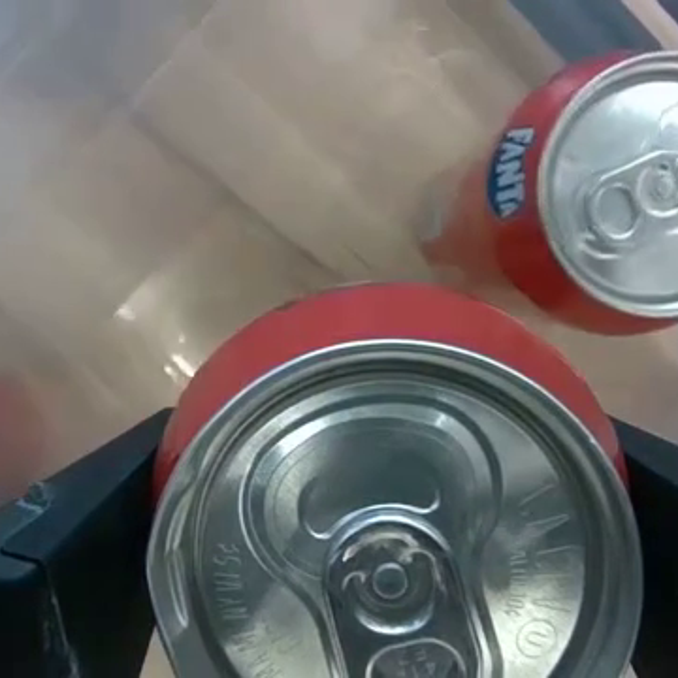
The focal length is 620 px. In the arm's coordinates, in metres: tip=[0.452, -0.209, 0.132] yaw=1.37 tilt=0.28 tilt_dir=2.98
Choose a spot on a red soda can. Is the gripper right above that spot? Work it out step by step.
Red soda can: at (385, 509)
Where the gripper would land: (383, 442)
Gap right in the image ≈ -0.002 m
Gap up in the image ≈ 0.001 m
Image right, in the arm's axes = (cos(yaw), sin(yaw)) = (cos(1.37), sin(1.37)) = (0.199, 0.980)
Image up, in the arm's axes = (-sin(yaw), cos(yaw)) = (-0.980, 0.199)
Move = gap right × image right + gap up × image up = -0.002 × (0.199, 0.980) + 0.001 × (-0.980, 0.199) = (-0.001, -0.002) m
Target = tip + move = (0.452, -0.209) + (-0.001, -0.002) = (0.451, -0.211) m
Distance to move = √((-0.001)² + (-0.002)²) = 0.002 m
Lined up (within 0.02 m)? 0.002 < 0.02, so yes
